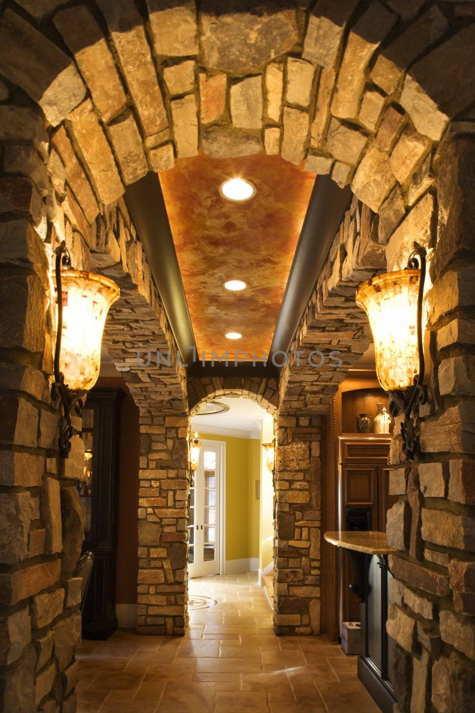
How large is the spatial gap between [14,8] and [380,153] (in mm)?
1123

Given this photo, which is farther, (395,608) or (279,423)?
(279,423)

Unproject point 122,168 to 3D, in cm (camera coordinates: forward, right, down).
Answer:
(195, -40, -65)

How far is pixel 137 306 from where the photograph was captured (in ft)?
11.1

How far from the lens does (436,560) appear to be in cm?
149

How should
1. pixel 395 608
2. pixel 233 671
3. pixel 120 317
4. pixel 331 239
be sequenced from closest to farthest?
pixel 395 608 → pixel 331 239 → pixel 120 317 → pixel 233 671

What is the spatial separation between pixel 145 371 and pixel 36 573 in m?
3.57

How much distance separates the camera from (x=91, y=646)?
5430mm

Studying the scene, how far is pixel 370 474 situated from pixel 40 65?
16.5 feet

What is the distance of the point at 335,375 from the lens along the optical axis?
4.95m

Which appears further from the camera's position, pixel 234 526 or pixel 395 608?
pixel 234 526

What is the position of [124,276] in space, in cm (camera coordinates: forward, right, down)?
(281, -56, -40)

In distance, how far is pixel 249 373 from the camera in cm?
639

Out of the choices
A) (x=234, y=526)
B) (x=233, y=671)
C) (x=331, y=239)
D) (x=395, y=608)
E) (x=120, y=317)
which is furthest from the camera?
(x=234, y=526)

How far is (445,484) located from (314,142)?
1.20 m

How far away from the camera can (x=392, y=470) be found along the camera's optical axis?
187 cm

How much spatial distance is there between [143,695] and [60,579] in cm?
308

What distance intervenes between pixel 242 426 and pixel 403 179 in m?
9.19

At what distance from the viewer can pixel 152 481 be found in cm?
623

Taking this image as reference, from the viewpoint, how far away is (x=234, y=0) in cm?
148

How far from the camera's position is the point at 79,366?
1.69 meters

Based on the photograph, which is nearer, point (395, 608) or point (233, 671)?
point (395, 608)

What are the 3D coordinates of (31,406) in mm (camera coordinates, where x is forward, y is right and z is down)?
(1456, -534, 130)
